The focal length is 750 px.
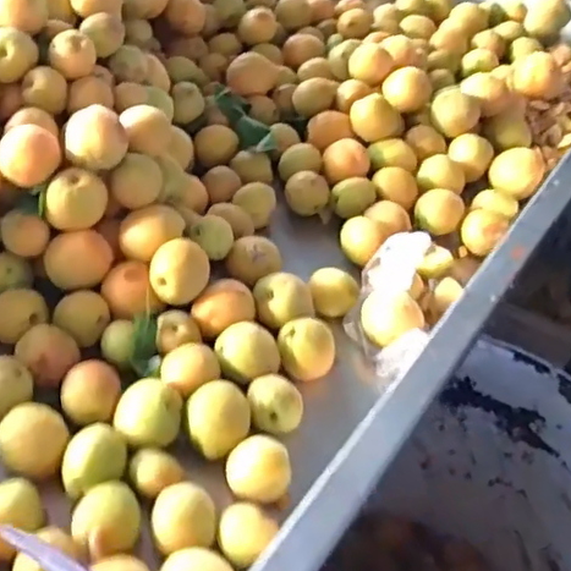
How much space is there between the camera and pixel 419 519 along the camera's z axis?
2.822 feet

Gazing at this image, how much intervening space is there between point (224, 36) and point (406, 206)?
33.2 cm

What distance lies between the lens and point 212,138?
74.6cm

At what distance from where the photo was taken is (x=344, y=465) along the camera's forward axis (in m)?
0.475

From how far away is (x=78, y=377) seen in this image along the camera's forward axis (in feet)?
1.707

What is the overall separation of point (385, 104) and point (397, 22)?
26.6cm

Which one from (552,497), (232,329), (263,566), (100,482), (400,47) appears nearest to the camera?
(263,566)

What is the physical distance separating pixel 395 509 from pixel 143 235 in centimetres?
46.2

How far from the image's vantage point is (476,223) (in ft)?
2.314

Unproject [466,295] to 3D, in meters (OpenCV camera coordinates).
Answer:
(0.138, 0.007, 0.597)

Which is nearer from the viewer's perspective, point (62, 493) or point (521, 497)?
point (62, 493)

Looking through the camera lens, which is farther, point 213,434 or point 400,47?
point 400,47

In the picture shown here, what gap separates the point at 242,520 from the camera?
476 mm

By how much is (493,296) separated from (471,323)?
1.40 inches

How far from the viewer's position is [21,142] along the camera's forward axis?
0.550 meters

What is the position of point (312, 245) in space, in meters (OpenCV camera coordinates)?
(0.026, -0.041, 0.758)

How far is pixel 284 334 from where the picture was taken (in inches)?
22.57

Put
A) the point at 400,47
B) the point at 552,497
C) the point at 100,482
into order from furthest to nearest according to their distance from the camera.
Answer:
1. the point at 400,47
2. the point at 552,497
3. the point at 100,482

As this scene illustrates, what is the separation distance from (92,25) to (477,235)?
397 mm

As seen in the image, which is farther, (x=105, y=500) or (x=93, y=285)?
(x=93, y=285)

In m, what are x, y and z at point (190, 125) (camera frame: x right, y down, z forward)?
(-0.096, -0.161, 0.741)

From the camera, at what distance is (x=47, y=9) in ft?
2.087

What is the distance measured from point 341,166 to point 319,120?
70 millimetres
